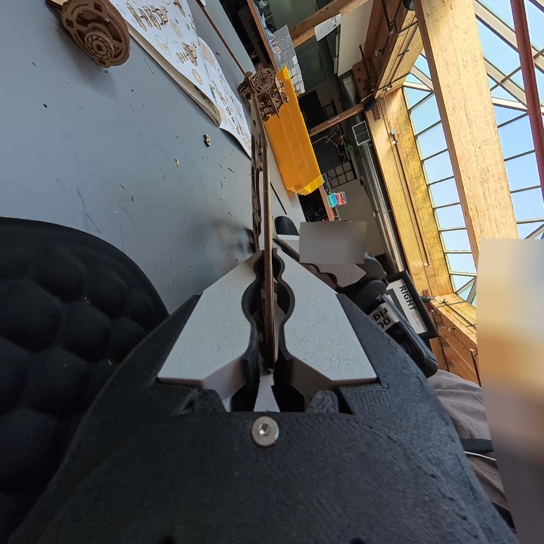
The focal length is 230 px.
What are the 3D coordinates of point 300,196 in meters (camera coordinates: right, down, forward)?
(0.275, -0.720, 2.184)

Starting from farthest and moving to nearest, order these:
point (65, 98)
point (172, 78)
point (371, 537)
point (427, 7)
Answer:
point (427, 7) > point (172, 78) > point (65, 98) > point (371, 537)

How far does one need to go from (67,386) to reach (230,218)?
21.0 cm

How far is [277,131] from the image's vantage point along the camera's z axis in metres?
0.620

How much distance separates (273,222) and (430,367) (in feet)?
1.050

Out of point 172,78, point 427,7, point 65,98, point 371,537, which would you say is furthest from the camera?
point 427,7

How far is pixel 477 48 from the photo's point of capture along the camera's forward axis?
3.299 m

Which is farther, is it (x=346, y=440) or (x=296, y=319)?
(x=296, y=319)

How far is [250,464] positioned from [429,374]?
0.679ft

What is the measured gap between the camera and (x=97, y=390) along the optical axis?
0.249 feet

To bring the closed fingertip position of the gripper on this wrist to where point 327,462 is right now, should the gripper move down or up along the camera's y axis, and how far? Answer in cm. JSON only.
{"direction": "down", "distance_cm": 5.2}

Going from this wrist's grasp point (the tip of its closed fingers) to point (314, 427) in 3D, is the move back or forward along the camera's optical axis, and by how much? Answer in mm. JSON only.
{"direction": "back", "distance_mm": 102}

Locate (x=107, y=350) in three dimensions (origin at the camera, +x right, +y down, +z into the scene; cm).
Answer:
(-5.9, 2.8, 8.2)

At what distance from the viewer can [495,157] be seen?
3.526 m

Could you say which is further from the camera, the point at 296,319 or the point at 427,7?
the point at 427,7

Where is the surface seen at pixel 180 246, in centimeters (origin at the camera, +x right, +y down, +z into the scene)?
(-6.6, -1.9, 16.3)

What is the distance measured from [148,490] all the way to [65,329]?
5.7 cm

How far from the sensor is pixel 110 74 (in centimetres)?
15.0

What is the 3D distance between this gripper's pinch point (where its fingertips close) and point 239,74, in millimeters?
584

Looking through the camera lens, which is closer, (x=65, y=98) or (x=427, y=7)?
(x=65, y=98)

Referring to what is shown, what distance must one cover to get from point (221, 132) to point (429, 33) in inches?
202.08

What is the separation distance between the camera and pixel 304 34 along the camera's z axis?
12.225 ft

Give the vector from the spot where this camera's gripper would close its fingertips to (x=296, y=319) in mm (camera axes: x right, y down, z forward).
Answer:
(10, 32, -69)

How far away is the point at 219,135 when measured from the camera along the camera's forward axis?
0.298m

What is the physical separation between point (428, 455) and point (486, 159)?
16.849ft

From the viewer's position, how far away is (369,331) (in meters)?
0.079

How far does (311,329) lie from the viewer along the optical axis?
7.9cm
